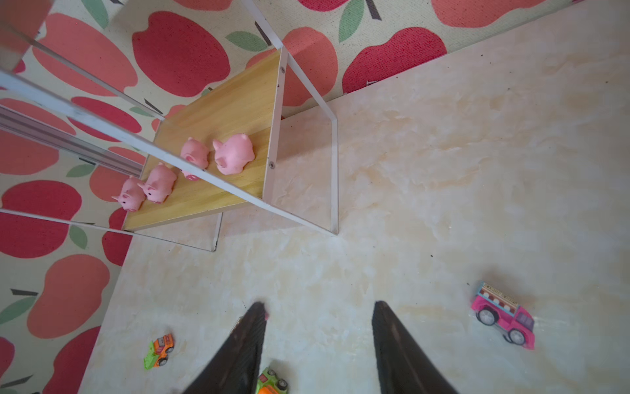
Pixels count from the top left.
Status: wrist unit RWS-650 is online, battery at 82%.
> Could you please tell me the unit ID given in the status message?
RWS-650
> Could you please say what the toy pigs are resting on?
The toy pigs are on the wooden shelf of the metal-framed rack.
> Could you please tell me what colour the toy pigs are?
The toy pigs are pink.
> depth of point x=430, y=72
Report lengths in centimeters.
34.9 cm
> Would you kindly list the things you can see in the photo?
I can see some toy pigs on a shelf in a metal frame, a few toy vehicles, a wall with a fruit pattern, and two dark gripper fingers.
